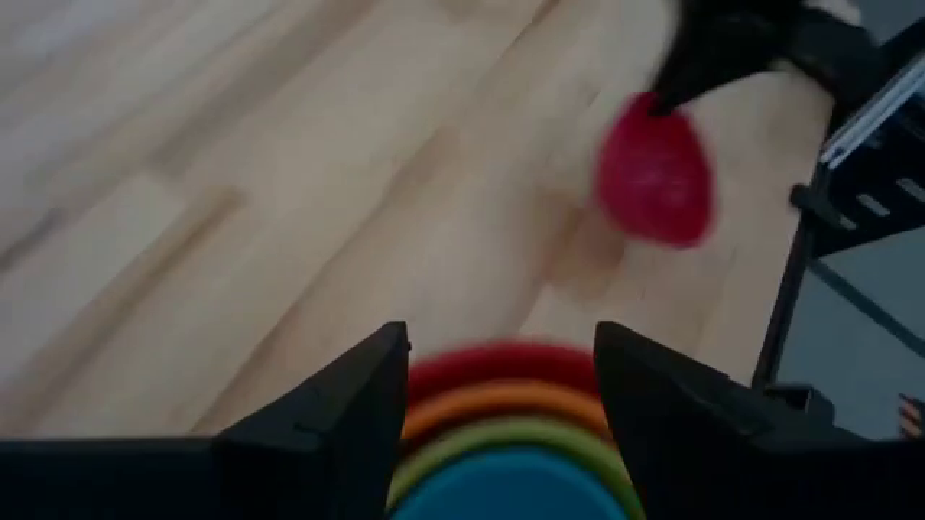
In gripper-forward terms, how far away is the blue bowl near (515, 483) from the tips in cm? Digits only.
8.9
What lateral correction lines the TCP up with the blue bowl near (515, 483) in cm? Digits only. Positive means right.
+1.5
Is the green bowl near (564, 438) less than 8 cm from where the fingers end?
Nope.
In the gripper's frame of reference, is the blue bowl near (515, 483) up or down from the jaws' axis, and how much in cm? Digits only. Count down as positive.
+13.0
